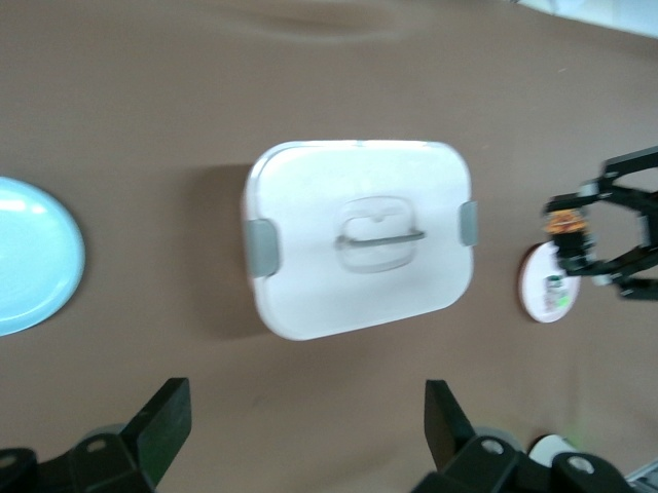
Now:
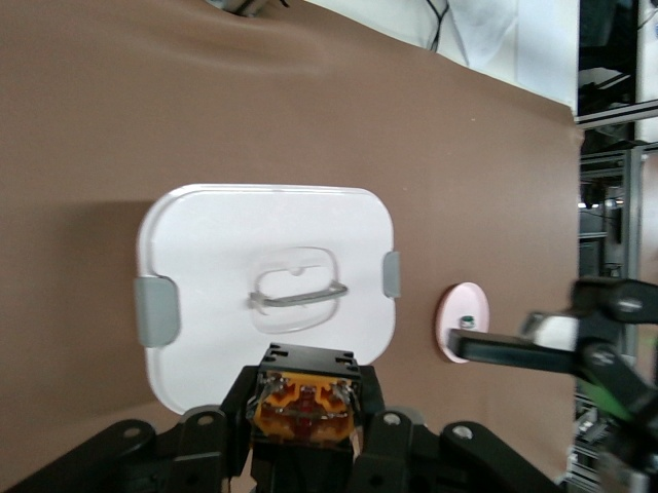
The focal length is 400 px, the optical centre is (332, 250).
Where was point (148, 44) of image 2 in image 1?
[245, 27]
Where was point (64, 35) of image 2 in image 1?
[182, 28]
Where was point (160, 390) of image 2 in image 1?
[267, 312]
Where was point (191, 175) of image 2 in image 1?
[283, 139]
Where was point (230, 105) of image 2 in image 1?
[315, 75]
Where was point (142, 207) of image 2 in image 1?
[244, 168]
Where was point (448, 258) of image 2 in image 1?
[533, 216]
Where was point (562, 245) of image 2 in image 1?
out of view
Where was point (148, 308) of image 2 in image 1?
[256, 244]
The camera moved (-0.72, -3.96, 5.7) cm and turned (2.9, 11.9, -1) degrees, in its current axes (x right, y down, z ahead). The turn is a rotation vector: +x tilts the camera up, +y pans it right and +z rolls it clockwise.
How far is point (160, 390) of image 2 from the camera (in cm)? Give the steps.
Match in image 1: (267, 312)
Lens distortion: small
Without the rotation = (267, 312) rotated by (-2.9, -11.9, 1) degrees = (175, 335)
Parallax in y = 335 − 390 = -55 px
Pixels from centre = 335 − 250 = 85 px
Depth = (focal length × move down − pixels from centre × move ahead) ÷ parallax = (400 × (-3.96) − 85 × 5.7) ÷ (-55) = (-1584 − 484.5) ÷ (-55) = -2068.5 ÷ (-55) = 37.6 cm
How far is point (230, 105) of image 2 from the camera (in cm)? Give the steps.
Match in image 1: (315, 75)
Lens distortion: small
Without the rotation = (315, 75) rotated by (-2.9, -11.9, 1) degrees = (234, 93)
Parallax in y = 93 − 105 = -12 px
Pixels from centre = 93 − 250 = -157 px
Depth = (focal length × move down − pixels from centre × move ahead) ÷ parallax = (400 × (-3.96) − (-157) × 5.7) ÷ (-12) = (-1584 − (-894.9)) ÷ (-12) = -689.1 ÷ (-12) = 57.4 cm
